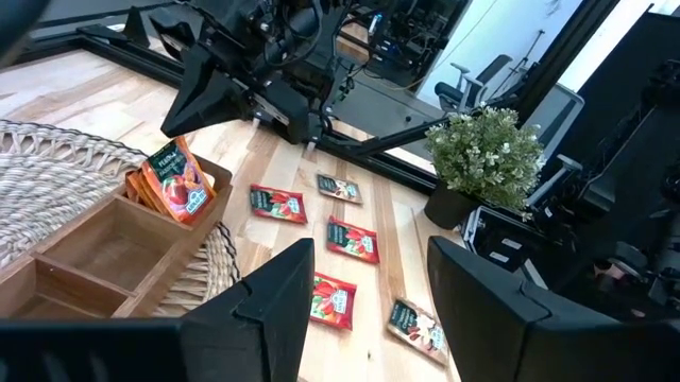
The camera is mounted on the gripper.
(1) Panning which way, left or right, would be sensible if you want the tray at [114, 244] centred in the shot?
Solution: left
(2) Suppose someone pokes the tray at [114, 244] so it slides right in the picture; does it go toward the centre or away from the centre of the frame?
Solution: toward the centre
